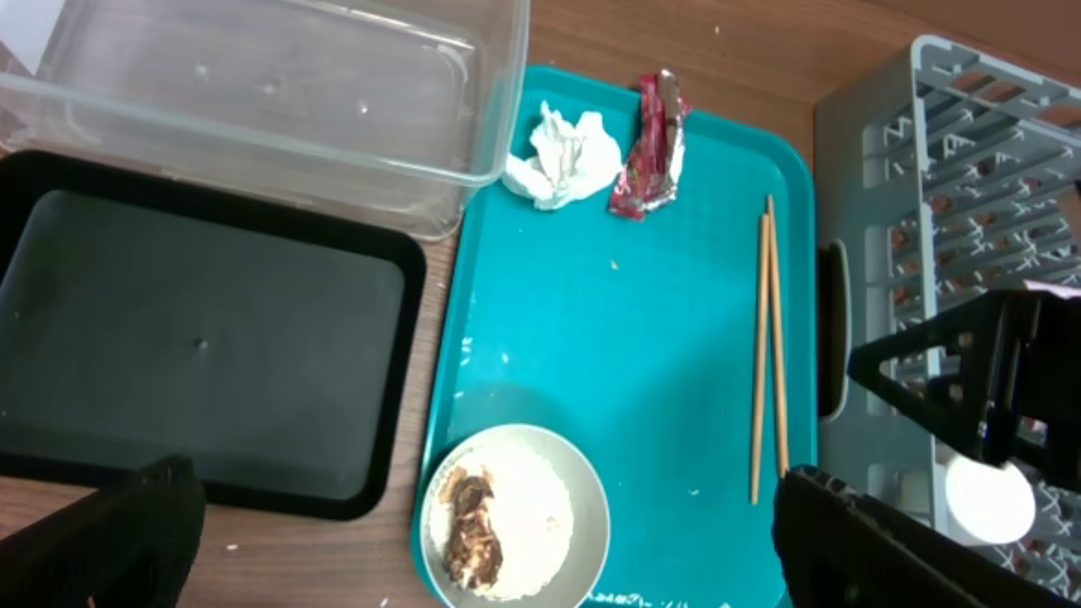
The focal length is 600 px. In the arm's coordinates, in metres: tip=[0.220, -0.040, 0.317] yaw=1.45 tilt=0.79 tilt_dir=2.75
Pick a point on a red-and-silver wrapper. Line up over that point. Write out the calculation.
Red-and-silver wrapper: pixel (643, 191)
Where the gripper would land: (360, 465)
Gap right in the image ≈ 0.208 m
Gap up in the image ≈ 0.213 m
Image right, in the arm's axes = (cos(yaw), sin(yaw)) = (cos(1.45), sin(1.45)) = (0.121, 0.993)
Image up, in the arm's axes = (-sin(yaw), cos(yaw)) = (-0.993, 0.121)
Move = gap right × image right + gap up × image up = 0.208 × (0.121, 0.993) + 0.213 × (-0.993, 0.121) = (-0.186, 0.232) m
New position = tip + move = (0.220, -0.040) + (-0.186, 0.232) = (0.034, 0.192) m
Distance to move = √((-0.186)² + 0.232²) = 0.297 m
Already lined up (within 0.02 m)? 0.297 ≥ 0.02, so no
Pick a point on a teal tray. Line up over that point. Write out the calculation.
Teal tray: pixel (603, 318)
Where the gripper would land: (360, 465)
Gap right in the image ≈ 0.177 m
Gap up in the image ≈ 0.110 m
Image right, in the arm's axes = (cos(yaw), sin(yaw)) = (cos(1.45), sin(1.45)) = (0.121, 0.993)
Image up, in the arm's axes = (-sin(yaw), cos(yaw)) = (-0.993, 0.121)
Move = gap right × image right + gap up × image up = 0.177 × (0.121, 0.993) + 0.110 × (-0.993, 0.121) = (-0.088, 0.189) m
New position = tip + move = (0.220, -0.040) + (-0.088, 0.189) = (0.132, 0.149) m
Distance to move = √((-0.088)² + 0.189²) = 0.208 m
Already lined up (within 0.02 m)? 0.208 ≥ 0.02, so no
